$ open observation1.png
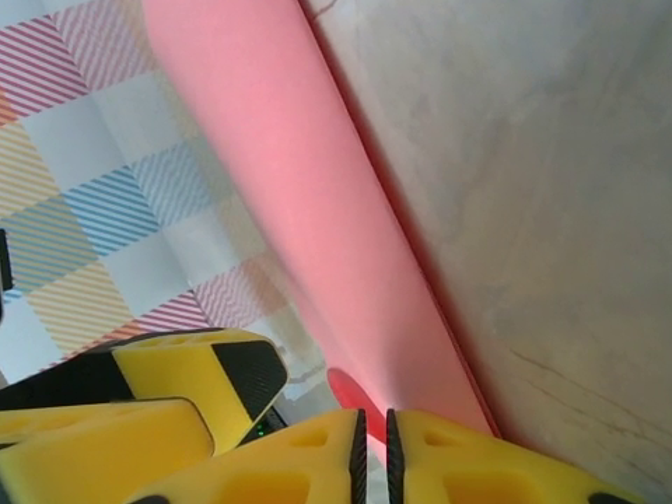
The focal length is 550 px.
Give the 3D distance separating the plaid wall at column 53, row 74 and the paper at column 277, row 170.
~22.2 inches
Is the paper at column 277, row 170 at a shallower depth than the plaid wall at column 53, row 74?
yes
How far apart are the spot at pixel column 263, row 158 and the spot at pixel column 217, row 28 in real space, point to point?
~1.1 inches
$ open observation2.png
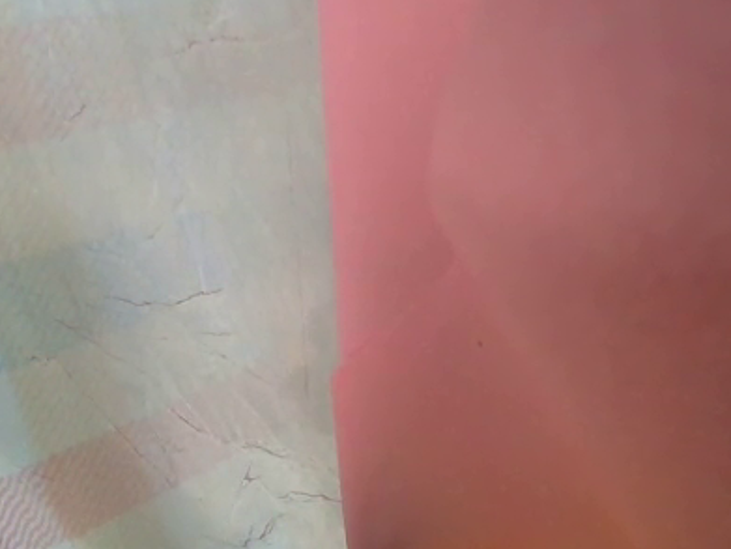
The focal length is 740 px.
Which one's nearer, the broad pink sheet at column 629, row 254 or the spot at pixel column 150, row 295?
the broad pink sheet at column 629, row 254
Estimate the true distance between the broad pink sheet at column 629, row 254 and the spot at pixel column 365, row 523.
~2.2 inches
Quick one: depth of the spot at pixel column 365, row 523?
~3.7 inches
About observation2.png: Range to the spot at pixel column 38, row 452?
~9.6 inches
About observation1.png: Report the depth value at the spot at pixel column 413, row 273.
~3.2 inches
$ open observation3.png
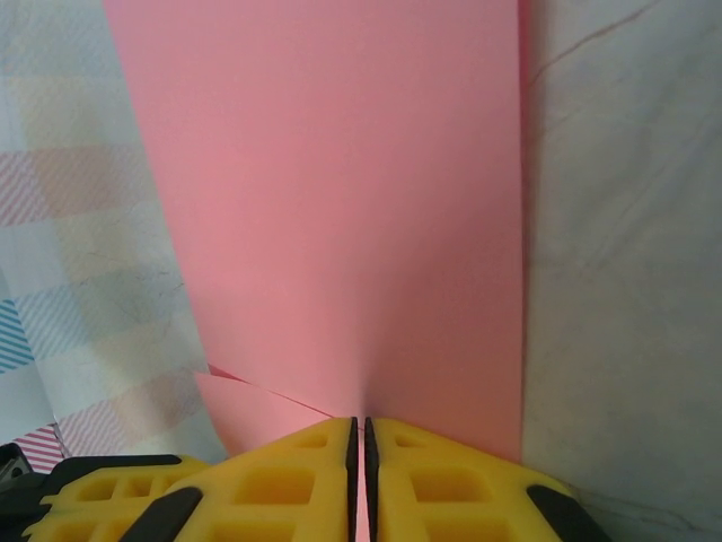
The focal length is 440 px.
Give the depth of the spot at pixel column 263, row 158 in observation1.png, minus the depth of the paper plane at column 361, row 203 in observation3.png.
1.7 inches
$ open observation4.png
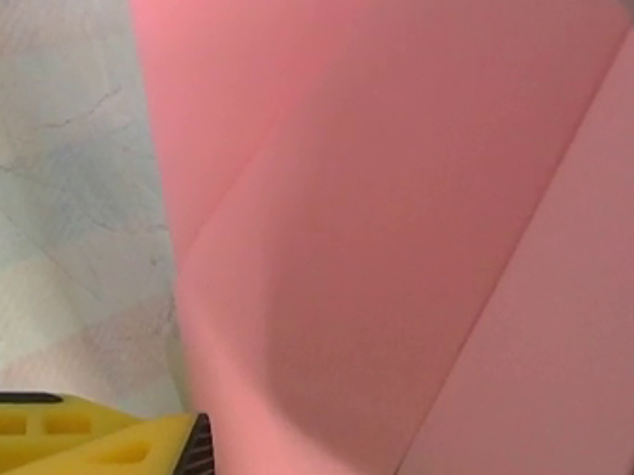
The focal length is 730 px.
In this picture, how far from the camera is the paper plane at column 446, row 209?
~2.8 inches
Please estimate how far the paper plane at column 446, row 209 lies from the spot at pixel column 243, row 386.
~1.9 inches
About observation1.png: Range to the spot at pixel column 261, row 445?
~3.0 inches
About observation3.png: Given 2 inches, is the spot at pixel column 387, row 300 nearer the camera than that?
no
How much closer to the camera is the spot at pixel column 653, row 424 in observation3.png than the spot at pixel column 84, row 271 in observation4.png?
4.7 inches
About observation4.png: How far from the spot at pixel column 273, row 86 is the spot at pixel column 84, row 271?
~3.9 inches
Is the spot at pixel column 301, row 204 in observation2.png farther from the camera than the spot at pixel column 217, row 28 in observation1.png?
no
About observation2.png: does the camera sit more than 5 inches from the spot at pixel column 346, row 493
no
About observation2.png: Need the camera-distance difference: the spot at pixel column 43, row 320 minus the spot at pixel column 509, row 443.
~4.5 inches
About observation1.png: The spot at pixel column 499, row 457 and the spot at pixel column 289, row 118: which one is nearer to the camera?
the spot at pixel column 499, row 457
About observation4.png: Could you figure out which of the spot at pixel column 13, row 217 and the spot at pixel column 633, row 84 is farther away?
the spot at pixel column 13, row 217
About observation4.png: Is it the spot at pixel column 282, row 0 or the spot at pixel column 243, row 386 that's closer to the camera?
the spot at pixel column 282, row 0
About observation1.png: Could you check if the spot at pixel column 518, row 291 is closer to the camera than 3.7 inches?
yes
